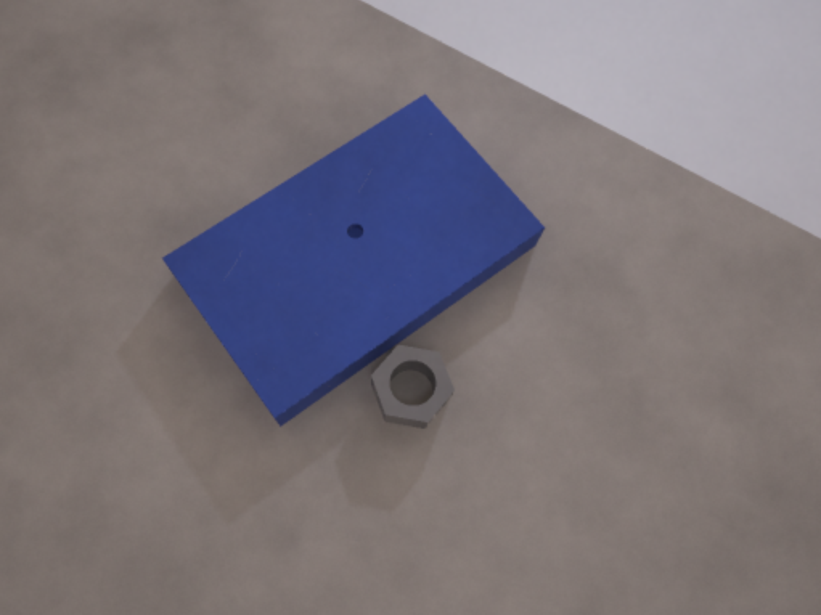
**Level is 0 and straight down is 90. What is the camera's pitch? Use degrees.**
69

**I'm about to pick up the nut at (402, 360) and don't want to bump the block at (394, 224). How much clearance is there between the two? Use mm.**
5

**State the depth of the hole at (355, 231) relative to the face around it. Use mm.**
5

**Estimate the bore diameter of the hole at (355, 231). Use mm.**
9

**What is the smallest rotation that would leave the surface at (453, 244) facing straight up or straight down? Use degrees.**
0

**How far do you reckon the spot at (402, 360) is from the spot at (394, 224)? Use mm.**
78

